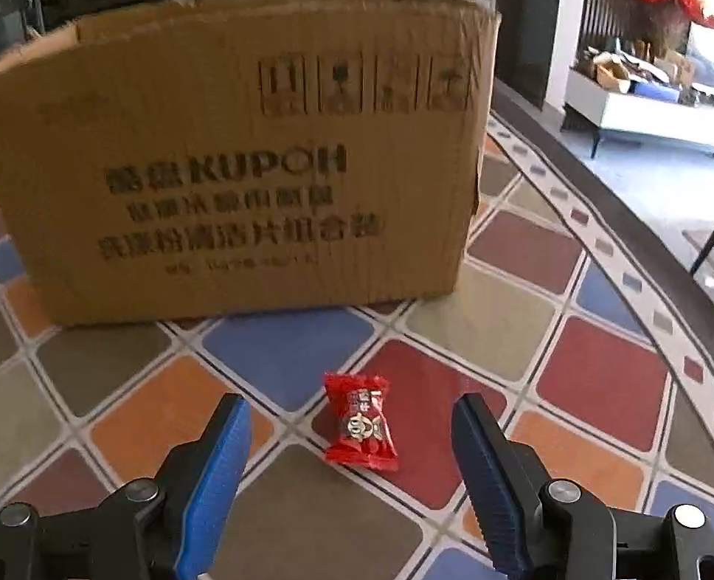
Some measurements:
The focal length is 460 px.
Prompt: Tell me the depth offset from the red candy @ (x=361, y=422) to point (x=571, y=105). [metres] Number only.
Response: 1.987

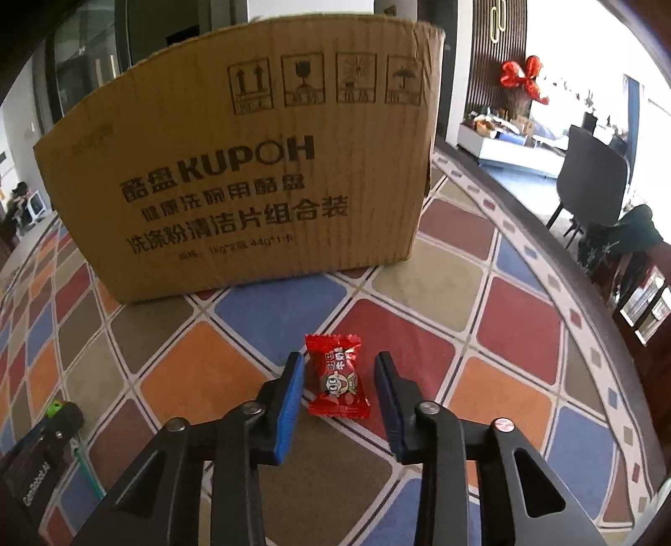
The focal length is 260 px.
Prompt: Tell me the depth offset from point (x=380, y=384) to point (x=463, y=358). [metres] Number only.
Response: 0.031

